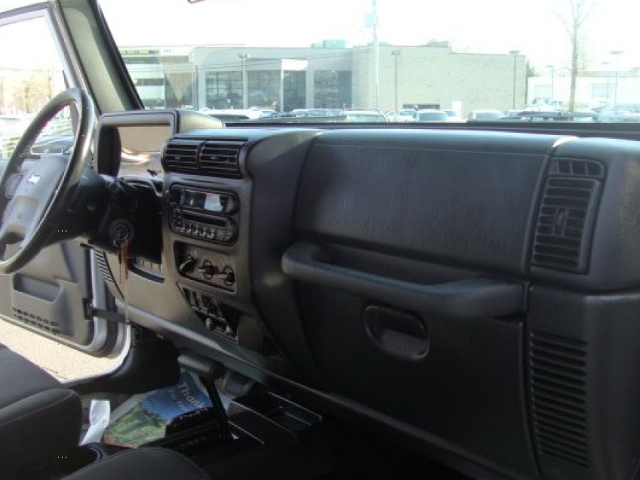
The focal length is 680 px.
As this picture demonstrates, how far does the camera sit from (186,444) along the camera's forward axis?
229 centimetres

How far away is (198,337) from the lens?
2.22 metres

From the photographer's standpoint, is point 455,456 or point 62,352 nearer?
point 455,456

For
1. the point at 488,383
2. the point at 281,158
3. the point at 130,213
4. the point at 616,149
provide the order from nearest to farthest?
the point at 616,149 < the point at 488,383 < the point at 281,158 < the point at 130,213

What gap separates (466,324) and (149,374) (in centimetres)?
176

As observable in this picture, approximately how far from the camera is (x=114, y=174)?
2.47 m

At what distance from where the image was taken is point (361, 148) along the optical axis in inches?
62.1

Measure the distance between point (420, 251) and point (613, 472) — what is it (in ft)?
1.78

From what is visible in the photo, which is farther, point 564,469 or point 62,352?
point 62,352

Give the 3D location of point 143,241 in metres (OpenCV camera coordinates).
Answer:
(-0.54, 0.00, 2.06)

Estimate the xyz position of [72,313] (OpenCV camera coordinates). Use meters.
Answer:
(-1.01, 0.30, 2.74)

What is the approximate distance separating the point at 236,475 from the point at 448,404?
820 millimetres

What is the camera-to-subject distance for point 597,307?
1.13 m

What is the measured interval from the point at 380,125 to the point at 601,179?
1.12 meters

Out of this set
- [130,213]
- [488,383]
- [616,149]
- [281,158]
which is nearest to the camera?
[616,149]

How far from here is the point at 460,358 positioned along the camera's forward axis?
1.42m

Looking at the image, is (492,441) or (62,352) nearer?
(492,441)

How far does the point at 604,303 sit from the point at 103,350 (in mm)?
2170

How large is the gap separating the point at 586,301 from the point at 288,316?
827 millimetres

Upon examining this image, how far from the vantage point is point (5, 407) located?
6.16 ft

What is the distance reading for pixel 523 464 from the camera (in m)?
1.40

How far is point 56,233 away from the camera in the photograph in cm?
185

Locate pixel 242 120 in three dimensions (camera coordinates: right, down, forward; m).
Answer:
(-0.30, -0.46, 2.63)
